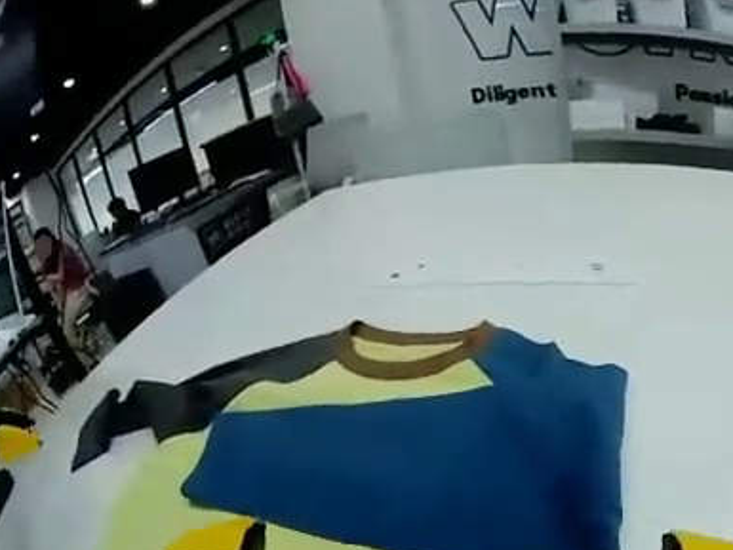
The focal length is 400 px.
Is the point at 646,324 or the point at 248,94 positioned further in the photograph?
the point at 248,94

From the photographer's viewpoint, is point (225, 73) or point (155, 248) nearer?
point (155, 248)

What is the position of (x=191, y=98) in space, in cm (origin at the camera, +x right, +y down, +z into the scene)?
(-194.4, -194.0, 374.2)

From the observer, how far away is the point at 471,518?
0.566ft

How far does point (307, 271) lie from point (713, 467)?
533 mm

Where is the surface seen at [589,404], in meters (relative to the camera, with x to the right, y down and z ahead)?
(0.133, 0.076, 0.205)

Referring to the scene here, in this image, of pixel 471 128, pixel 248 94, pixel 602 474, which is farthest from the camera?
pixel 248 94

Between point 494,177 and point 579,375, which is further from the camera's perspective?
point 494,177

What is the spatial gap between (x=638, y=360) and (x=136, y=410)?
0.460 metres

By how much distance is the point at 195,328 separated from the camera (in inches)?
20.95

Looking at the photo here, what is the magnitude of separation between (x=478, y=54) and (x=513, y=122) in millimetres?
515

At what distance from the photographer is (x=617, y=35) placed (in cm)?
150.4

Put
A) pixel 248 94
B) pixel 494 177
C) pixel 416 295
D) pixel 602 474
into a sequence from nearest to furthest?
pixel 602 474, pixel 416 295, pixel 494 177, pixel 248 94

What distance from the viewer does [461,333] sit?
0.327 m

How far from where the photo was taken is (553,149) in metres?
2.283

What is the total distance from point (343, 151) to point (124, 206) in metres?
3.115

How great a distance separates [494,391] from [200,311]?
1.581 ft

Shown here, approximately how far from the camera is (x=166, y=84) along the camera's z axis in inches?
146.44

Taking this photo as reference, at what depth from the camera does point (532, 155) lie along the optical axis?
7.719 feet

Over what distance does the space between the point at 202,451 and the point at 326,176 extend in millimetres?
2264

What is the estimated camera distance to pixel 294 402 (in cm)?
30.6

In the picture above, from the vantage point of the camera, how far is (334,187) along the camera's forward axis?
7.931 feet

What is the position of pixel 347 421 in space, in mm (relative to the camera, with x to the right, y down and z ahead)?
(-16, 101, 267)
